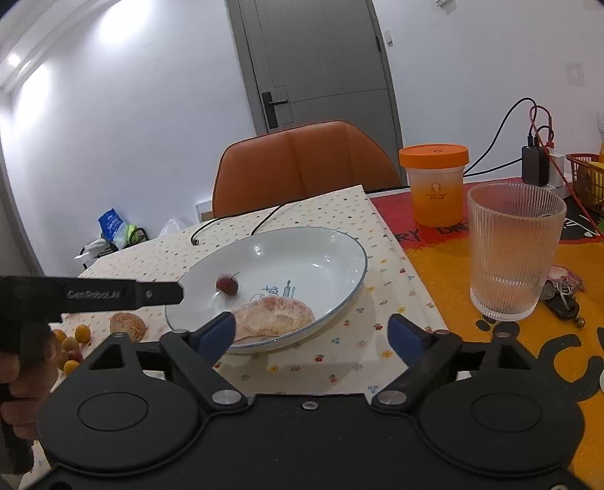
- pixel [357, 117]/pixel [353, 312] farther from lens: pixel [357, 117]
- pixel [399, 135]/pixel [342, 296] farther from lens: pixel [399, 135]
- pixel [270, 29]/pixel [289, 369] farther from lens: pixel [270, 29]
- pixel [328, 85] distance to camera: 4.9 feet
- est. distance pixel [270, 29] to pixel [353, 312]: 5.8 feet
